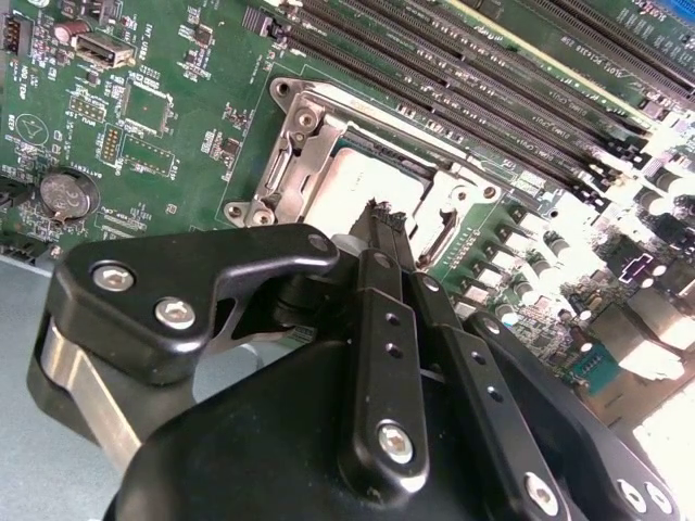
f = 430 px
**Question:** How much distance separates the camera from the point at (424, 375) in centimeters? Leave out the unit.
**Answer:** 9.2

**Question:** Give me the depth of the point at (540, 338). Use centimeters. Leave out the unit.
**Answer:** 22.3

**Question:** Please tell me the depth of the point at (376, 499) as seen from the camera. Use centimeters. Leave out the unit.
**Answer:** 6.1

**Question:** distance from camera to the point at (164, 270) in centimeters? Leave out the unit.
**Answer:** 7.9

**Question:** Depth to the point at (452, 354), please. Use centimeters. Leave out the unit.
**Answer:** 9.2

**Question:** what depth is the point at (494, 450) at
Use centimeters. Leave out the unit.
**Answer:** 7.0

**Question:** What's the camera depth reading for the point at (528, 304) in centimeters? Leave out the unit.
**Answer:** 20.3

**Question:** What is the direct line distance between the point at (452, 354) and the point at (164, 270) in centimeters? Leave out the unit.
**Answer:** 6.1

